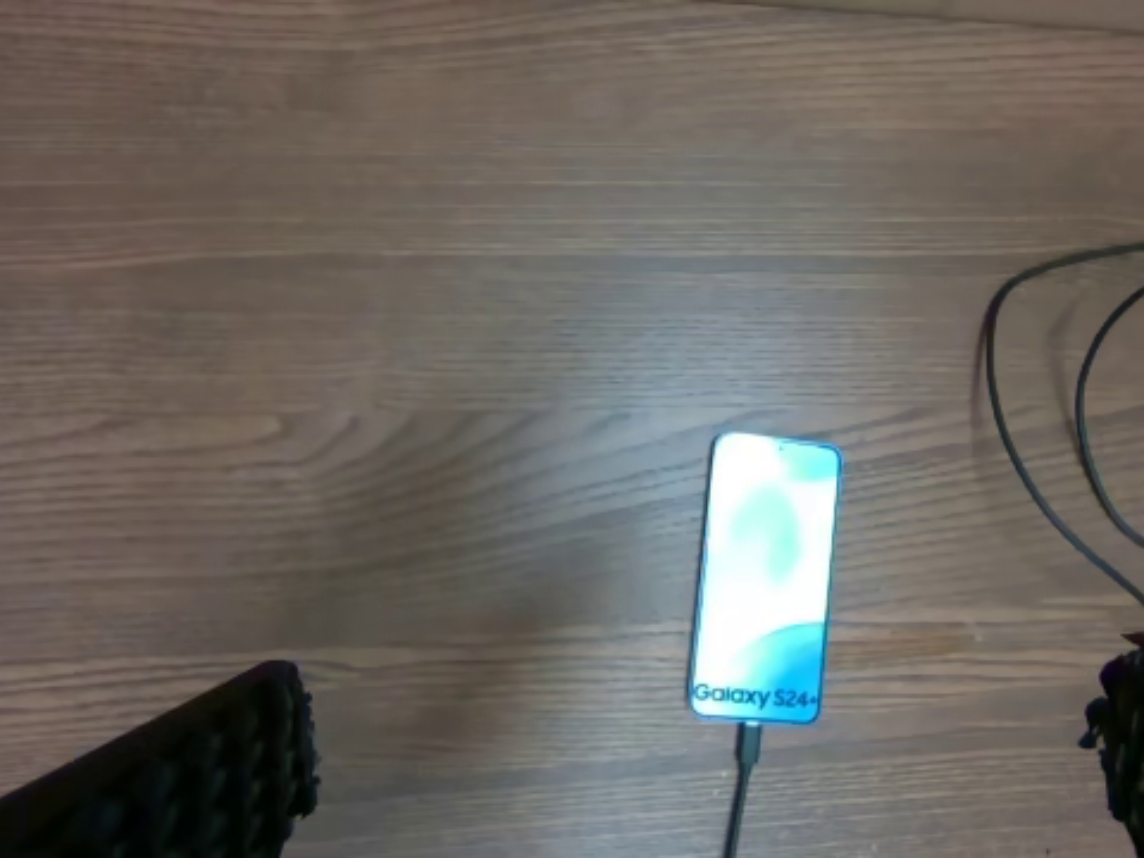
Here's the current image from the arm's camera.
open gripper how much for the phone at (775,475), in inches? I'd say 3.0 in.
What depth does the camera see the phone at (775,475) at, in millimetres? I'd say 446 mm.
